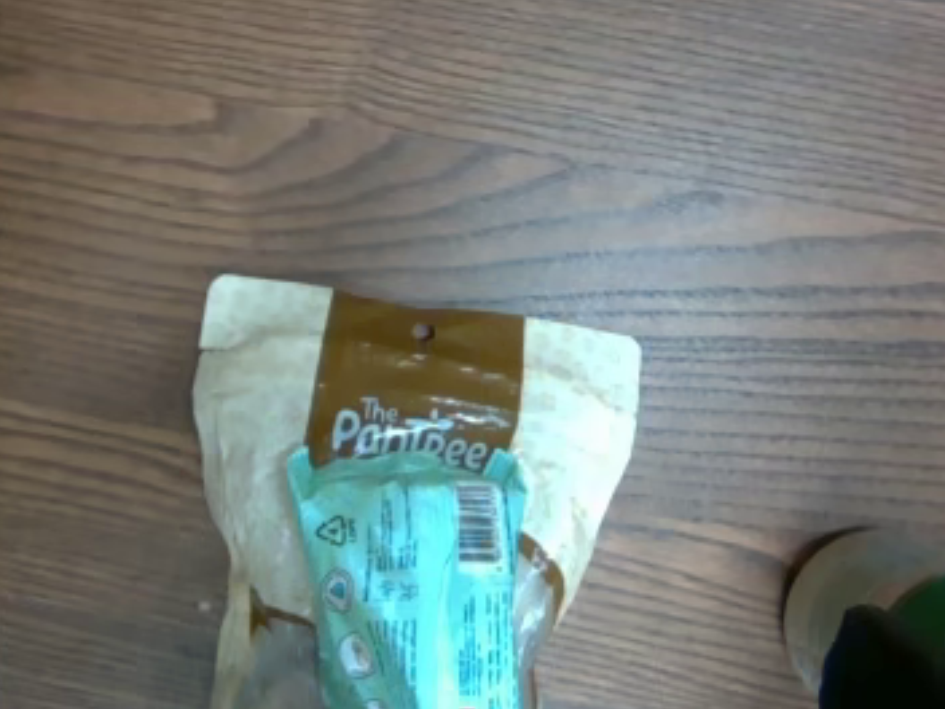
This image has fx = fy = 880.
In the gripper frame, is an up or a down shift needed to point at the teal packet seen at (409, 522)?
Down
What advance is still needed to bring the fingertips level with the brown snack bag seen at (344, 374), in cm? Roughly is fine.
19 cm
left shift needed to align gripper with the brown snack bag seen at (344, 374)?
Yes
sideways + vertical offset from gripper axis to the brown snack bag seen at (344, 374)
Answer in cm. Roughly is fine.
2 cm left / 7 cm down
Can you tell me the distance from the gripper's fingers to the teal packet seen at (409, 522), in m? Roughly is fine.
0.17 m
